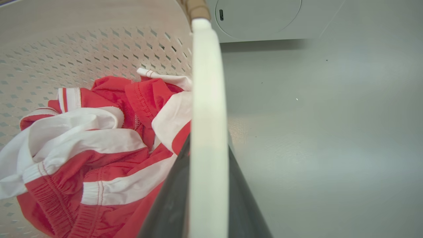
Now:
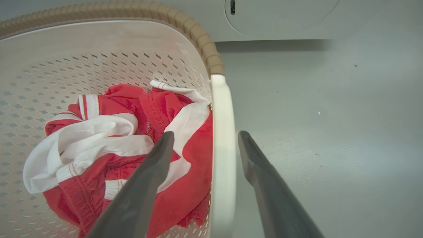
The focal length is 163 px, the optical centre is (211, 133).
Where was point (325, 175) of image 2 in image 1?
[341, 169]
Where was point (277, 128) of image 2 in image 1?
[282, 118]
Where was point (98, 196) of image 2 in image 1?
[77, 201]
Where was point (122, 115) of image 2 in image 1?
[105, 108]
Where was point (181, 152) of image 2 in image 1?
[171, 145]
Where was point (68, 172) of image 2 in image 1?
[37, 171]
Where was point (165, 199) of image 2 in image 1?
[152, 202]
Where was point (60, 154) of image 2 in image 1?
[34, 153]
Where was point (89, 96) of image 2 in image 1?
[70, 89]
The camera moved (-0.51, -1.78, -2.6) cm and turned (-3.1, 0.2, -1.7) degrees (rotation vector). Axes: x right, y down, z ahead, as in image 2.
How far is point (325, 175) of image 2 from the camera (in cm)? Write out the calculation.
Same point in image 1: (341, 169)
Lens distortion: small
Without the rotation = (341, 169) rotated by (3.1, -0.2, 1.7) degrees = (338, 164)
Parallax in x = 338 - 325 = 13 px
Pixels from centre = 338 - 211 = 127 px
Depth = (focal length × move right - pixels from centre × move ahead) / parallax = (163 × (-0.51) - 127 × (-2.6)) / 13 = (-83.13 - (-330.2)) / 13 = 247.07 / 13 = 19.0 cm
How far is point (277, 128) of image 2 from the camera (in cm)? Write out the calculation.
Same point in image 1: (282, 118)
Lens distortion: small
Without the rotation = (282, 118) rotated by (3.1, -0.2, 1.7) degrees = (282, 111)
Parallax in y = 111 - 128 = -17 px
Pixels from centre = 111 - 133 = -22 px
Depth = (focal length × move down - pixels from centre × move ahead) / parallax = (163 × (-1.78) - (-22) × (-2.6)) / (-17) = (-290.14 - 57.2) / (-17) = -347.34 / (-17) = 20.4 cm
